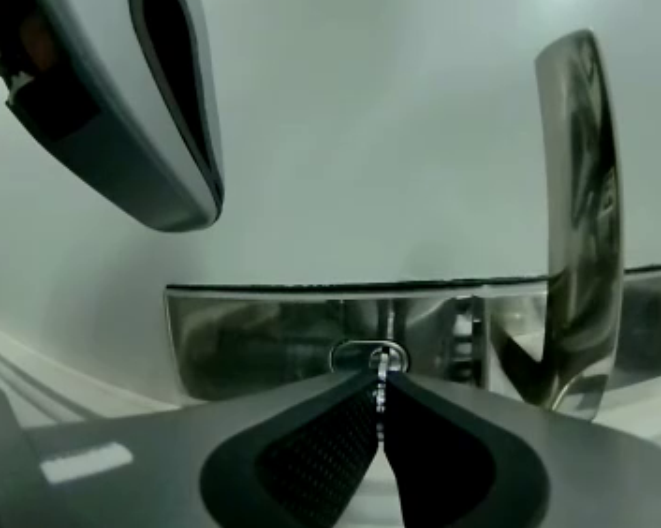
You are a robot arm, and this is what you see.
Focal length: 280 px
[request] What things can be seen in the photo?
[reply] There is a shiny metal plate with a round lock, a curved metal lever handle, the gripper's grey and black fingers, and a grey and black device at the upper left.
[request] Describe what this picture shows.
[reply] A gripper with dark-padded fingers reaches toward the lock on a shiny metal plate, which has a curved lever handle beside it, against a pale surface.
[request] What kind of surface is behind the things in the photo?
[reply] It is a smooth, plain, pale surface that looks white or light grey.
[request] distance between the long shiny steel lock plate at (249,334) and point (420,40)? Use a full sentence.
[reply] Taking depth into account, the long shiny steel lock plate at (249,334) and point (420,40) are 18.9 cm apart.
